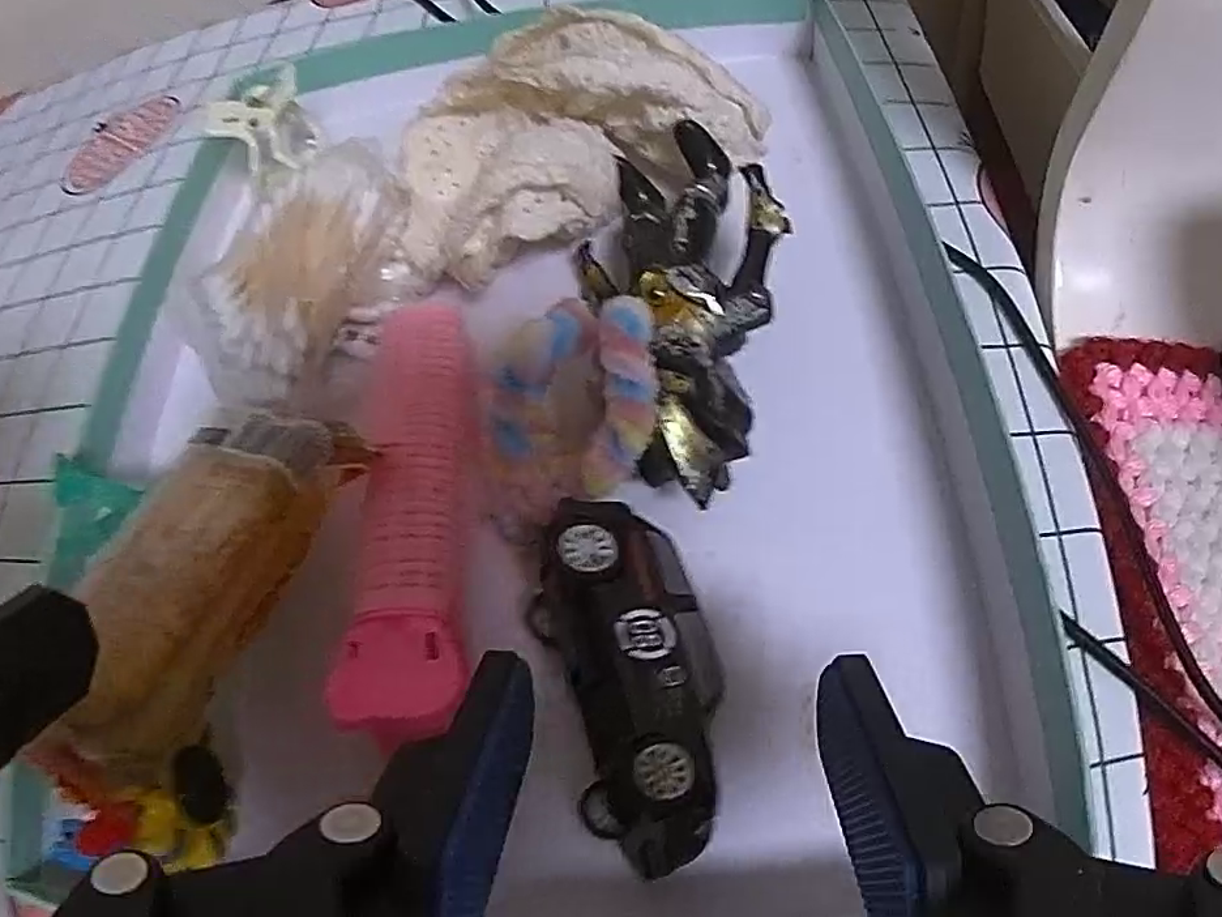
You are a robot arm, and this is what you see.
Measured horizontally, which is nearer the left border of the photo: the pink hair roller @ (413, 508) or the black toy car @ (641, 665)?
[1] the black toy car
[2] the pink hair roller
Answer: 2
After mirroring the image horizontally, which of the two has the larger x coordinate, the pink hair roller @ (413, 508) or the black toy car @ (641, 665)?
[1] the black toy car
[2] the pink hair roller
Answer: 2
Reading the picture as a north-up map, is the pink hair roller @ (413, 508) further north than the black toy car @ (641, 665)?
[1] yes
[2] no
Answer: 1
